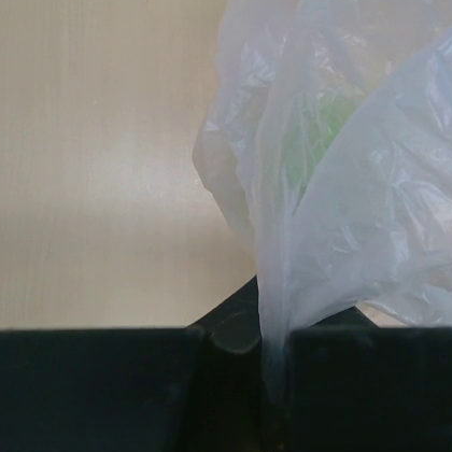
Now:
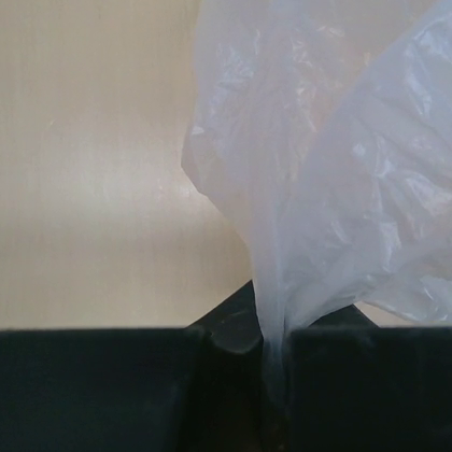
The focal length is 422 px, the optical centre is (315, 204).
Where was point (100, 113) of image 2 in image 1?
[122, 97]
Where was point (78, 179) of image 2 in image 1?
[98, 163]
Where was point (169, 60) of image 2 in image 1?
[192, 45]
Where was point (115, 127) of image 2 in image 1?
[137, 112]
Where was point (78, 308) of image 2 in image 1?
[95, 295]
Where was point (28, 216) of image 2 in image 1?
[48, 200]
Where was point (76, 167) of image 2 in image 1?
[97, 151]
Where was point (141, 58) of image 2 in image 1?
[164, 43]
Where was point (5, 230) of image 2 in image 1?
[25, 214]
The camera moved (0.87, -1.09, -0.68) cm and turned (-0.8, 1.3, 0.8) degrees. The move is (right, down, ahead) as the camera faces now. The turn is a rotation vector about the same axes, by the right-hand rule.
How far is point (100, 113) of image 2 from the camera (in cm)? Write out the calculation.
Match in image 1: (122, 97)
Lens distortion: small
With the camera's turn undone = (122, 97) rotated by (0.8, -1.3, -0.8) degrees = (108, 92)
Parallax in y = 92 - 113 = -21 px
Pixels from centre = 92 - 204 = -112 px
Depth = (focal length * move down - pixels from centre * move ahead) / parallax = (422 * (-1.09) - (-112) * (-0.68)) / (-21) = (-459.98 - 76.16) / (-21) = -536.14 / (-21) = 25.5 cm
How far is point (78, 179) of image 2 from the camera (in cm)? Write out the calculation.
Match in image 1: (98, 163)
Lens distortion: small
With the camera's turn undone = (98, 163) rotated by (0.8, -1.3, -0.8) degrees = (85, 160)
Parallax in y = 160 - 179 = -19 px
Pixels from centre = 160 - 204 = -44 px
Depth = (focal length * move down - pixels from centre * move ahead) / parallax = (422 * (-1.09) - (-44) * (-0.68)) / (-19) = (-459.98 - 29.92) / (-19) = -489.9 / (-19) = 25.8 cm
